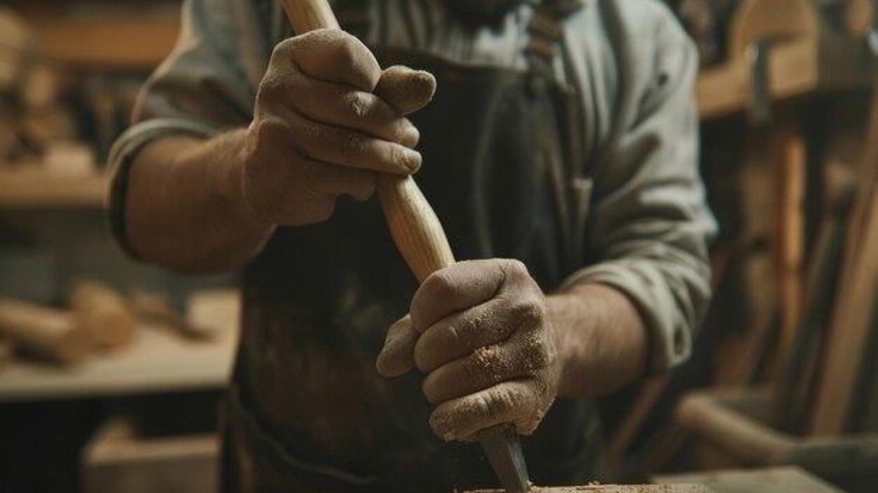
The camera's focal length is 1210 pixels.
The piece of timber located at [103, 313] has a depth from the camera of 154 cm.
